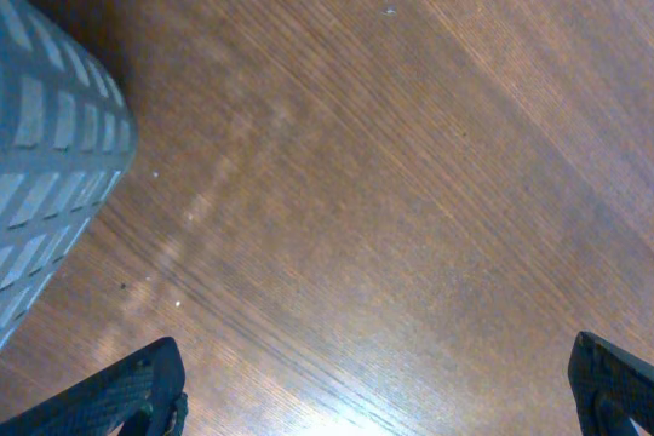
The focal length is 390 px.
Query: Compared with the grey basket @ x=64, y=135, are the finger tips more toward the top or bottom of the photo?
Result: bottom
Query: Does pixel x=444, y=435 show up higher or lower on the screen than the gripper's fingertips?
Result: lower
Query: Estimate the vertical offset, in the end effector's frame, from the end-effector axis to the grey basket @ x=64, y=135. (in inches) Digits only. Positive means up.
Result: 1.4
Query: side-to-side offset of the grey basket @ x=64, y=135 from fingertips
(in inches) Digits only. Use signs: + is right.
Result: -4.7
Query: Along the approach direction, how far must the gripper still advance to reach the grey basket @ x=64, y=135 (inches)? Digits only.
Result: 3.0
